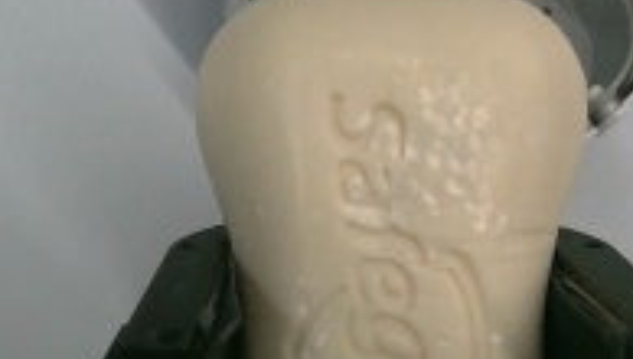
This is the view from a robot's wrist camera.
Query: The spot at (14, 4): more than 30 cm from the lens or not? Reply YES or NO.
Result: NO.
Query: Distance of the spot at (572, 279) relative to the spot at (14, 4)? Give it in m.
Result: 0.174 m.
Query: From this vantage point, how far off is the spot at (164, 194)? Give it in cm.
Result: 19.0 cm.
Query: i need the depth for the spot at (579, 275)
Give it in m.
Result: 0.084 m.
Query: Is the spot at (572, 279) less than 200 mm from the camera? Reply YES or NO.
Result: YES.
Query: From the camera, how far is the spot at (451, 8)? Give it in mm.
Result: 84 mm.
